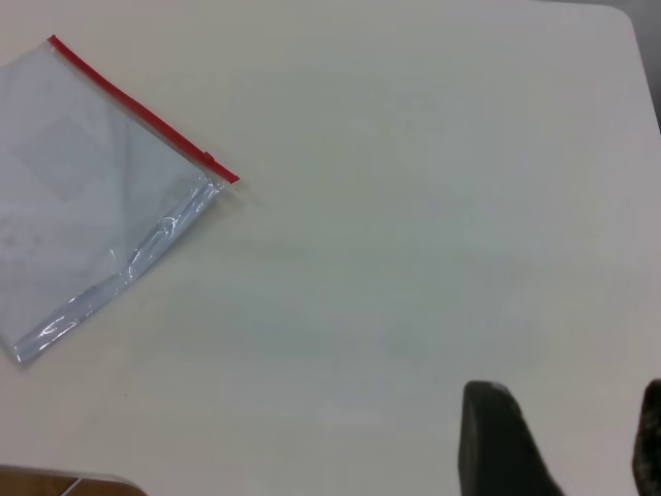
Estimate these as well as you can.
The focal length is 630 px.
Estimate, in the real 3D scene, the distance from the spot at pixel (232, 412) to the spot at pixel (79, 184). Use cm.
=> 27.4 centimetres
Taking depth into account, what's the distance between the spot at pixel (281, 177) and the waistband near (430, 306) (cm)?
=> not in the image
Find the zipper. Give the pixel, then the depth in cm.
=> (138, 110), 64.9 centimetres
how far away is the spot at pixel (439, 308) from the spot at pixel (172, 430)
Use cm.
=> 23.3 centimetres
